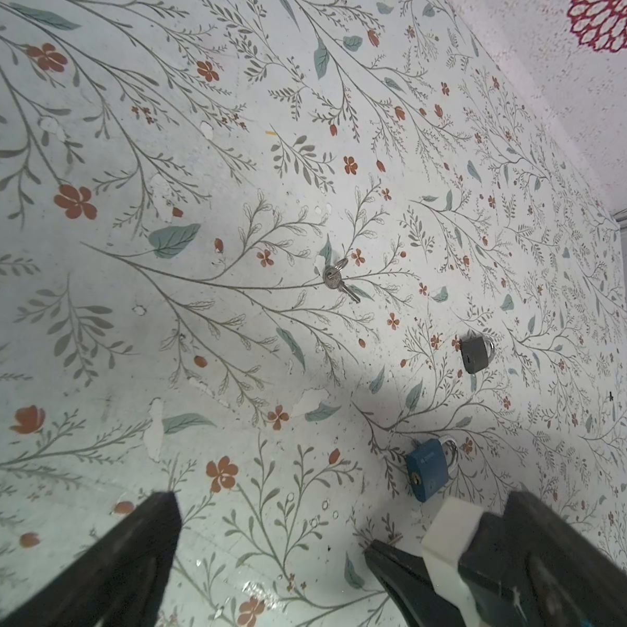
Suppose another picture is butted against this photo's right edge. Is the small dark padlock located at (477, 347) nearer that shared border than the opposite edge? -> yes
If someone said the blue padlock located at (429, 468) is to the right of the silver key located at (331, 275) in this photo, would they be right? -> yes
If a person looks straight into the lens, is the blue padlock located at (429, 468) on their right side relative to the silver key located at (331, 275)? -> no
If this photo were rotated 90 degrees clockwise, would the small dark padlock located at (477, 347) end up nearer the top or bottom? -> bottom
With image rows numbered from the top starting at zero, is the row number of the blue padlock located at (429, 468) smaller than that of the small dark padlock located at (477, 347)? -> no
